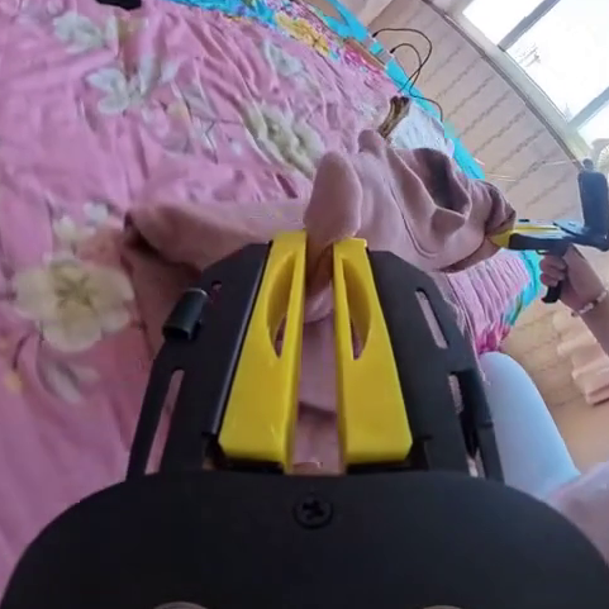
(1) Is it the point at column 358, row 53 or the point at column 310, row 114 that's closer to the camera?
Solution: the point at column 310, row 114
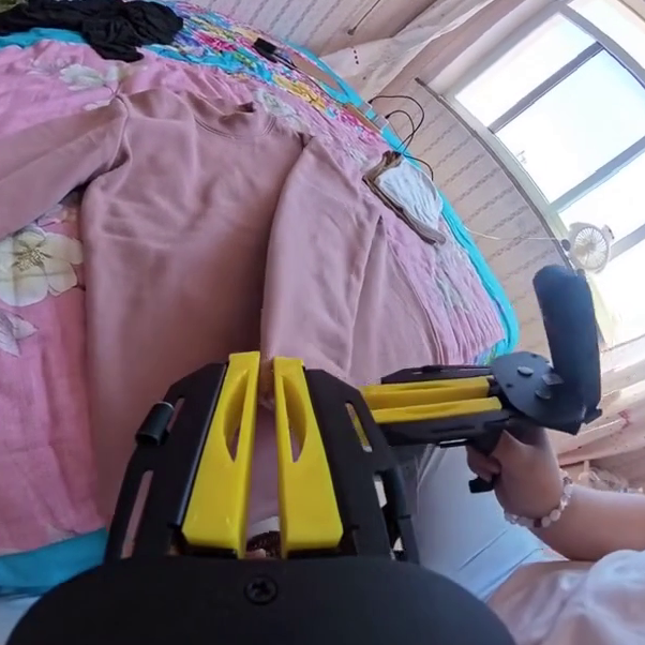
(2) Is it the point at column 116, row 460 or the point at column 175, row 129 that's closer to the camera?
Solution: the point at column 116, row 460
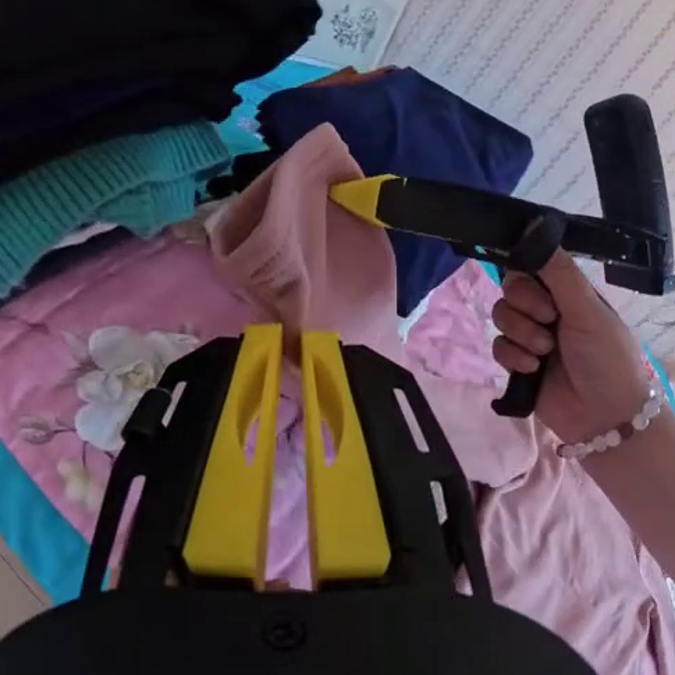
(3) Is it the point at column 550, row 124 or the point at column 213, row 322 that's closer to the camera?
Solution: the point at column 213, row 322
